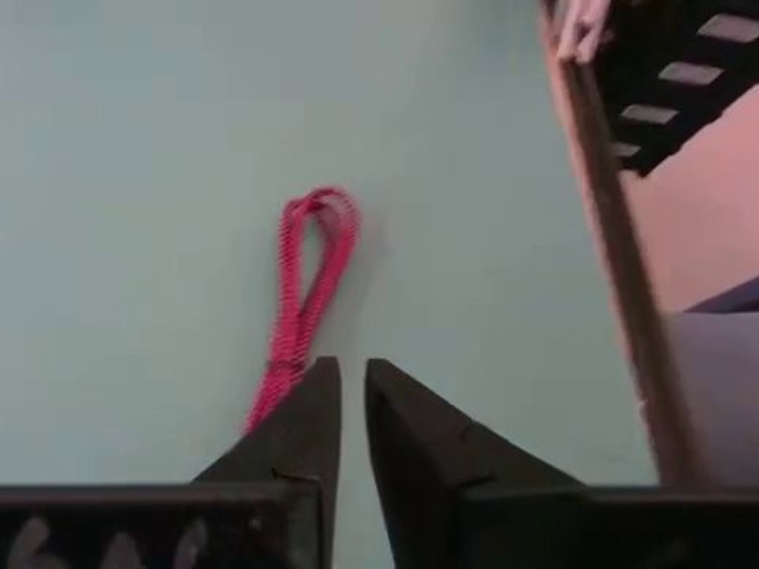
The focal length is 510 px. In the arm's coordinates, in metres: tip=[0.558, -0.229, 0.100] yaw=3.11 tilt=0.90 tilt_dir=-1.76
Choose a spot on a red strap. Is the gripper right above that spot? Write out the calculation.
Red strap: pixel (326, 203)
Where the gripper would land: (290, 462)
Error right in the image ~ 0.013 m
Error up in the image ~ 0.112 m
Image right, in the arm's axes = (cos(yaw), sin(yaw)) = (cos(3.11), sin(3.11)) = (-1.000, 0.032)
Image up, in the arm's axes = (-sin(yaw), cos(yaw)) = (-0.032, -1.000)
Move = error right * image right + error up * image up = 0.013 * (-1.000, 0.032) + 0.112 * (-0.032, -1.000) = (-0.017, -0.112) m
Target = tip + move = (0.558, -0.229) + (-0.017, -0.112) = (0.541, -0.341) m
Length of the move = sqrt((-0.017)**2 + (-0.112)**2) = 0.113 m
Lined up (within 0.02 m)? 0.113 >= 0.02, so no
